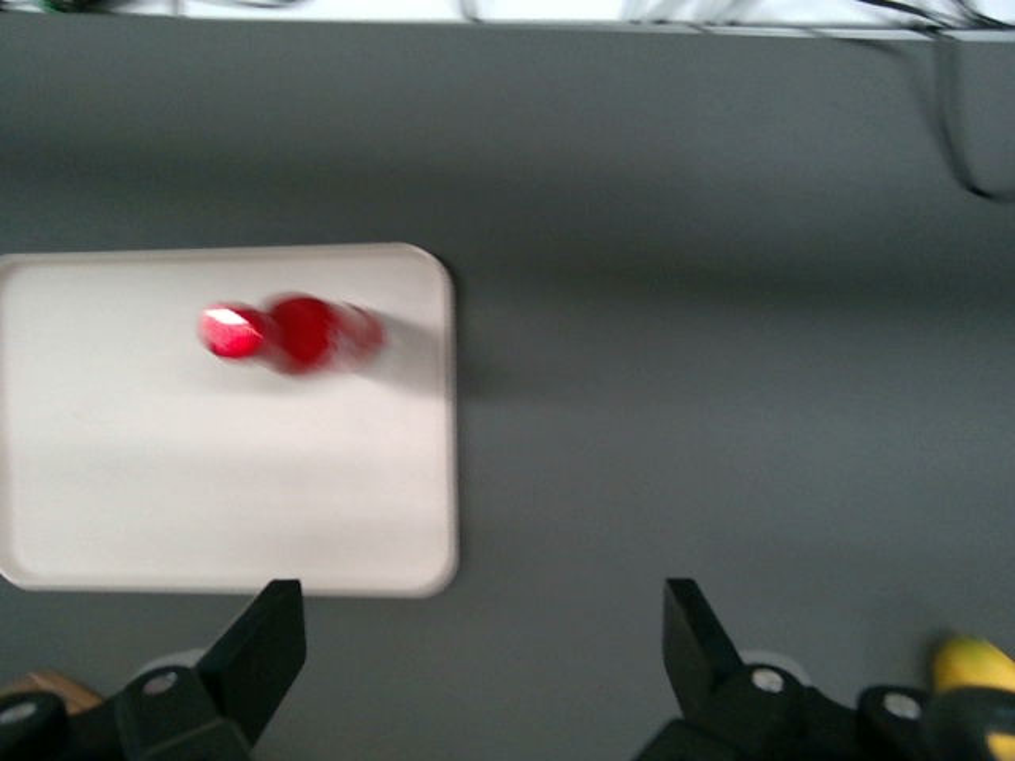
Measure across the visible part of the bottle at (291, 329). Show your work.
Actual span ~ 4.5 cm
Opposite edges: (291, 295), (291, 373)
Span in the image = 373 - 295 = 78 px
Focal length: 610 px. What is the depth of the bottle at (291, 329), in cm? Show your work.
Depth = focal length * actual span / span in the image = 610 * 4.5 / 78 = 35.2 cm
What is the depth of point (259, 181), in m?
0.47
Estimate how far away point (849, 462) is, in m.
0.46
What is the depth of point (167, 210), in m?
0.47
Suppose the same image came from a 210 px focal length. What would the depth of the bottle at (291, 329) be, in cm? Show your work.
Depth = focal length * actual span / span in the image = 210 * 4.5 / 78 = 12.1 cm
